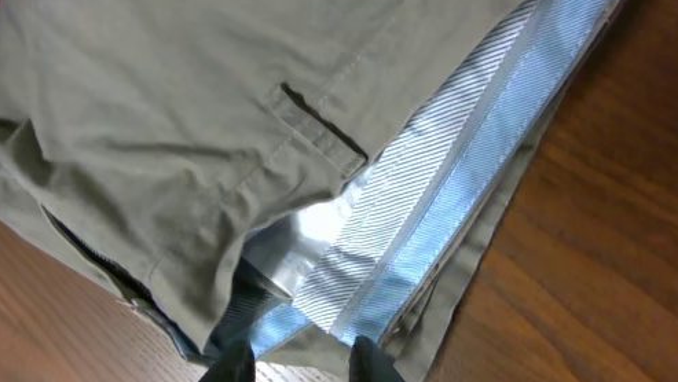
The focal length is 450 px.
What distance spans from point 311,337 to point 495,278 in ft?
0.292

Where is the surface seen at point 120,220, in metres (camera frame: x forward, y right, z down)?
(0.203, -0.103, 0.014)

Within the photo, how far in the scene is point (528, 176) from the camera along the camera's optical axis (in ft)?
0.658

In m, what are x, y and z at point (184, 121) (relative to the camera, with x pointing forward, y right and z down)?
(0.207, -0.073, -0.033)

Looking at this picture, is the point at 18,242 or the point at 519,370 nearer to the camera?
the point at 519,370

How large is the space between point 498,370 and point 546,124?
110 mm

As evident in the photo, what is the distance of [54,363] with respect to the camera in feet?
0.868

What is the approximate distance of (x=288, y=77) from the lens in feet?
0.638

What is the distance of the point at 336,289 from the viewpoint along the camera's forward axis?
18.8 cm

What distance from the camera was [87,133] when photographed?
219mm

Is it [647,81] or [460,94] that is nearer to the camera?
[460,94]

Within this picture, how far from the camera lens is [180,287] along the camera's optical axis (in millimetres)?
184

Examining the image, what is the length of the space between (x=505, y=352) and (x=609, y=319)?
1.73 inches

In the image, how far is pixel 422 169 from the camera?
0.576 ft

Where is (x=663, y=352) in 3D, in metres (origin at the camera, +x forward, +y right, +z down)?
(0.188, 0.131, 0.066)

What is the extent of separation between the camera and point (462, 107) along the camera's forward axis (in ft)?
0.556

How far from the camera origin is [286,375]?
0.226m

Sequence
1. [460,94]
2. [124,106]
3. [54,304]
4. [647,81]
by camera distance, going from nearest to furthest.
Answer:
[460,94], [647,81], [124,106], [54,304]

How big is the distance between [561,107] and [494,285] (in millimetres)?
81

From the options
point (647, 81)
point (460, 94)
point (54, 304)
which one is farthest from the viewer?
point (54, 304)

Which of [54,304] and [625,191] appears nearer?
[625,191]

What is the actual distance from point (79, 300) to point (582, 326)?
0.889ft
